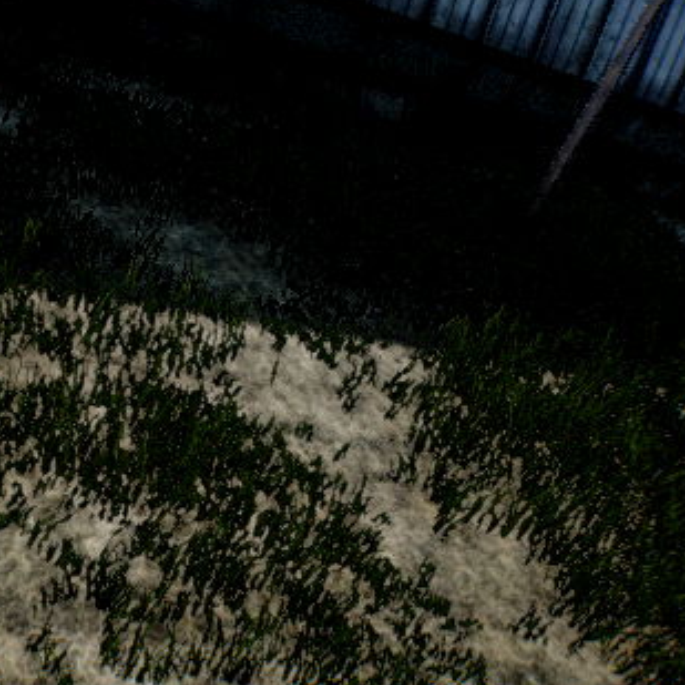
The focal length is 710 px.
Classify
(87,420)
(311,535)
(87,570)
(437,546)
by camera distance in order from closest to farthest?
(87,570)
(87,420)
(311,535)
(437,546)

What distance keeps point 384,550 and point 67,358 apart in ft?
8.34

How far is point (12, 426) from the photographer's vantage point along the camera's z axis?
446 cm

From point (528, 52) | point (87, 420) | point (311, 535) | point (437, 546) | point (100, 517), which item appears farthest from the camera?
point (528, 52)

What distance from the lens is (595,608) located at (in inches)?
210

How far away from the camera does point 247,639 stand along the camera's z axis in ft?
12.1

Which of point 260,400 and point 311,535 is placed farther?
point 260,400

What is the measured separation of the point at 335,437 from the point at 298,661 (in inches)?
78.6

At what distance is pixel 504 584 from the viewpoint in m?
5.30

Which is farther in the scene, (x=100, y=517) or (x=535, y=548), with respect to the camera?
(x=535, y=548)

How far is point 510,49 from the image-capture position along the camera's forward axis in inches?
617

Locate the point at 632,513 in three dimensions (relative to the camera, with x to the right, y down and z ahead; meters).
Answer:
(2.45, 1.44, 6.73)

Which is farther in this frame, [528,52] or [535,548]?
[528,52]

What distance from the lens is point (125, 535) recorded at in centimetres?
422

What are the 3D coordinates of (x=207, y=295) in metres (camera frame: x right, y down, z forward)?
(-1.34, -0.46, 6.74)

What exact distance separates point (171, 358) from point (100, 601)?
2063mm

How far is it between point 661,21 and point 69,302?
53.4 feet

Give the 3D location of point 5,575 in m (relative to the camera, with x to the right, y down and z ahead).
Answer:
(-1.80, 1.22, 3.69)

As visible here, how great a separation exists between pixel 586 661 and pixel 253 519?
232 cm

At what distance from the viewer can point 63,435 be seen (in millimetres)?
4345

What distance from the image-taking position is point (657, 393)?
358 inches

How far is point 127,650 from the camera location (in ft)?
12.1

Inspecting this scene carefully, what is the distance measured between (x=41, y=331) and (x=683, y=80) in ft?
58.2
